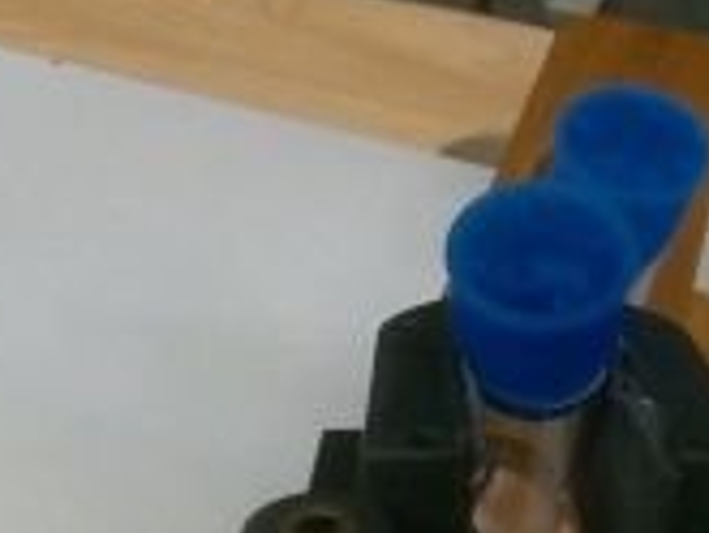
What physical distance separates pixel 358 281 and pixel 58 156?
10.8cm

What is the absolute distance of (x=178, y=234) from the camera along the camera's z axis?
26.9 centimetres

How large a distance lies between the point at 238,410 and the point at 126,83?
13.7cm

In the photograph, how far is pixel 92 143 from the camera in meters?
0.30

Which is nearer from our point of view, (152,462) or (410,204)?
(152,462)

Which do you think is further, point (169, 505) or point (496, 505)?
point (169, 505)

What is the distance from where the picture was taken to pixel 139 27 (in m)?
0.37

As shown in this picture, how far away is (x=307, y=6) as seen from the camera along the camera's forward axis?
1.229 ft

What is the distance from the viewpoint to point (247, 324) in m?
0.24

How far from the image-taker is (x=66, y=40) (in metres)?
0.37

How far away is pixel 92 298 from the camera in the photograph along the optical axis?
10.06 inches

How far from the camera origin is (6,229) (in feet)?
0.91

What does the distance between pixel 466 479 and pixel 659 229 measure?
0.03 m

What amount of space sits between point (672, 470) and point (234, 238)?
205 mm

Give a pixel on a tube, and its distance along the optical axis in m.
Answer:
[543,315], 0.073 m

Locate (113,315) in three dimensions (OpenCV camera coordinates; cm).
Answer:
(-6.3, 1.3, 25.1)

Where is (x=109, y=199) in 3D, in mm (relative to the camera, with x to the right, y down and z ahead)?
(-70, -19, 280)

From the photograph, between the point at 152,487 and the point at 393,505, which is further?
the point at 152,487
